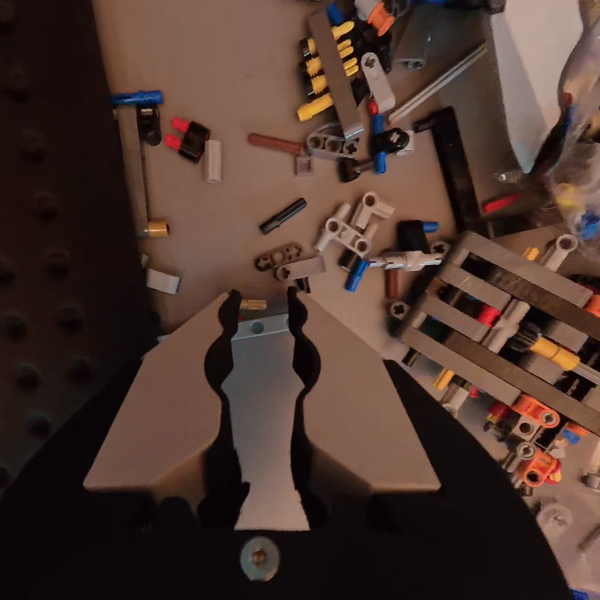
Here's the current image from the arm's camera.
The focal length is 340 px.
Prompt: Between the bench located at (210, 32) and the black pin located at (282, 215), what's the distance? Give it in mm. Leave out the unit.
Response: 83

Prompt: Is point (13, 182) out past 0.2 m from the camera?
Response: No.

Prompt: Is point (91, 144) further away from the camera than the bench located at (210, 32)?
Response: No.

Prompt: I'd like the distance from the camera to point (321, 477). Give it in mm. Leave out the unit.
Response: 69

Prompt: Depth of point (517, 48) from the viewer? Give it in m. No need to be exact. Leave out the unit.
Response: 0.12

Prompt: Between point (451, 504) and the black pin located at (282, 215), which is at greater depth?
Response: black pin located at (282, 215)

